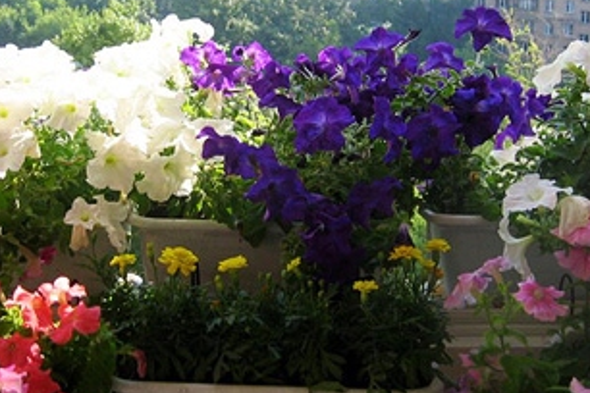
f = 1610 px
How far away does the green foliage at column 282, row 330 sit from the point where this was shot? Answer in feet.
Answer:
8
